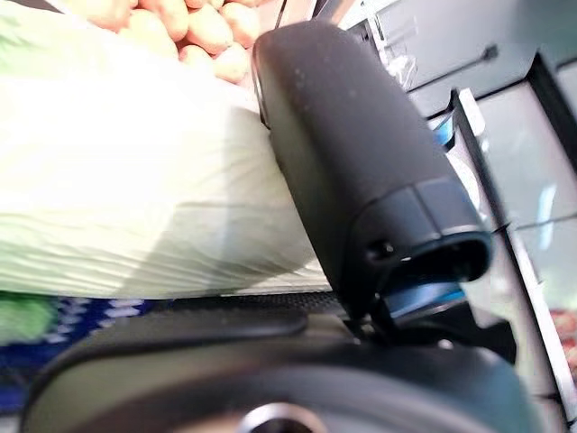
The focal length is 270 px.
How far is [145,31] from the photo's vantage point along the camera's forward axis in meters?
0.284

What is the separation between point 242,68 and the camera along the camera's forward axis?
39.7cm

